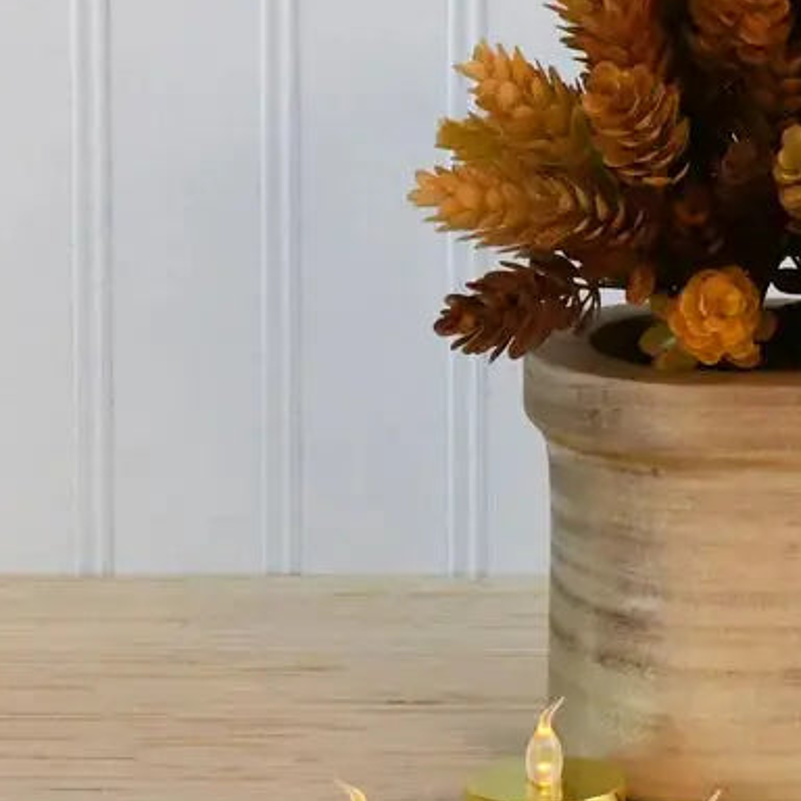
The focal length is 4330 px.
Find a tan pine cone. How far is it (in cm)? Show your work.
Pixel: (637, 124)
Edge pixels: (603, 65), (670, 184)
Span in pixels = sqrt((670 - 603)^2 + (184 - 65)^2) = 137 px
True span ≈ 3.2 cm
Depth = focal length * true span / span in pixels = 4330 * 3.2 / 137 = 101.1 cm
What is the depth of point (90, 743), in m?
1.15
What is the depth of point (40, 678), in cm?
122.6
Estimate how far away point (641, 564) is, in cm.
106.1
